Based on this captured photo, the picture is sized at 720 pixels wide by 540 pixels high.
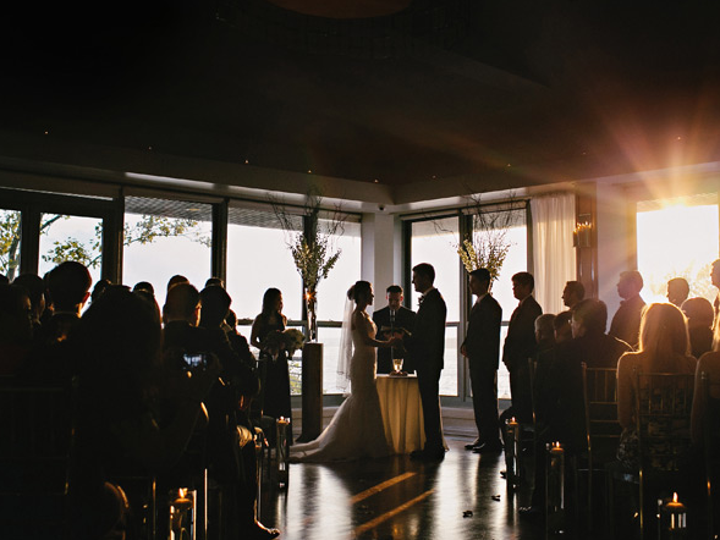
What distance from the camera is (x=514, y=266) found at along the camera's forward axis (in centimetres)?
1095

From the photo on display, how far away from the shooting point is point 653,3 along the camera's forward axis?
5976 millimetres

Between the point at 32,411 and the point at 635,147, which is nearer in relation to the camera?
the point at 32,411

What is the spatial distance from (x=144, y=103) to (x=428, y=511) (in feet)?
17.4

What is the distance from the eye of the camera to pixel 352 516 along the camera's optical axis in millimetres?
5175

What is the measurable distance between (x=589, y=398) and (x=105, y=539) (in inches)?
98.2

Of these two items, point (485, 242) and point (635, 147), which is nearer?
point (635, 147)

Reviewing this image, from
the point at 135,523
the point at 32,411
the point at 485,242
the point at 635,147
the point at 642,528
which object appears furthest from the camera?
the point at 485,242

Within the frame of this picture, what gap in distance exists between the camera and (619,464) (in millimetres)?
4025

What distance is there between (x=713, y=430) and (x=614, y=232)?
23.4 ft

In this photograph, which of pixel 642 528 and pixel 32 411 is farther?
pixel 642 528

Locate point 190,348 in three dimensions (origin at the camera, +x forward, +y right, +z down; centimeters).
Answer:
(414, -84, 39)

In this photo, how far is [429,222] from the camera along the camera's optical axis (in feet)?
39.6

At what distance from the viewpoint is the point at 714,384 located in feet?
9.50

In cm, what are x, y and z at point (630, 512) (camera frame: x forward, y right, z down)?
(460, 148, 133)

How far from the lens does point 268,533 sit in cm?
450

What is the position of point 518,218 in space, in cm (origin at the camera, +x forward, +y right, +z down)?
(1087, 207, -68)

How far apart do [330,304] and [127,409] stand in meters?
9.31

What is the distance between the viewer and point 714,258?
9.02 metres

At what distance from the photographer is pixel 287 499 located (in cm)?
574

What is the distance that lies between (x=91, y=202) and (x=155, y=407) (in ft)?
22.7

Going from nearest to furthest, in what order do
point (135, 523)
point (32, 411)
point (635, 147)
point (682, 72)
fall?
point (32, 411), point (135, 523), point (682, 72), point (635, 147)

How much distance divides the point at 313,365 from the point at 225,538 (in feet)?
15.9
